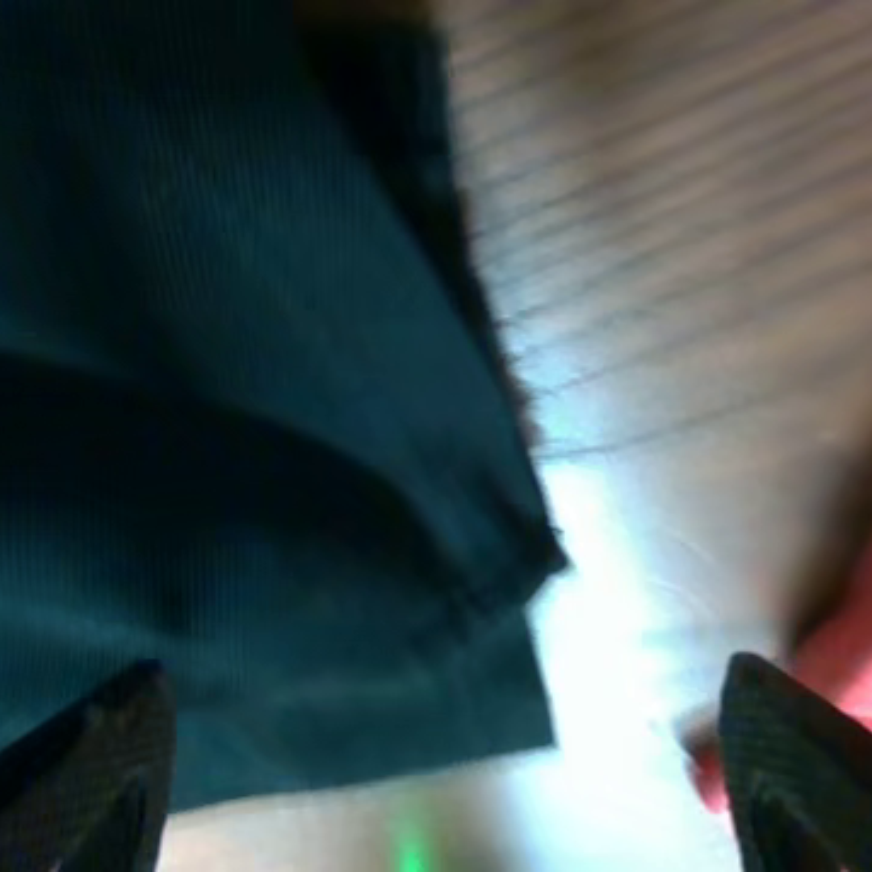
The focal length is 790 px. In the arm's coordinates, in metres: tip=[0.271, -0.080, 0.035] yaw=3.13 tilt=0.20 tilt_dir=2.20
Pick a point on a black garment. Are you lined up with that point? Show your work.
Black garment: at (95, 432)
Going straight down, the gripper lands at: (406, 462)
Error right in the picture ≈ -0.052 m
Error up in the picture ≈ 0.009 m
Picture right, in the arm's axes = (cos(yaw), sin(yaw)) = (cos(3.13), sin(3.13)) = (-1.000, 0.012)
Picture up, in the arm's axes = (-sin(yaw), cos(yaw)) = (-0.012, -1.000)
Move = error right × picture right + error up × picture up = -0.052 × (-1.000, 0.012) + 0.009 × (-0.012, -1.000) = (0.052, -0.010) m
Target = tip + move = (0.271, -0.080) + (0.052, -0.010) = (0.323, -0.090) m
Distance to move = √(0.052² + (-0.010)²) = 0.053 m
Lined up (within 0.02 m)? 0.053 ≥ 0.02, so no
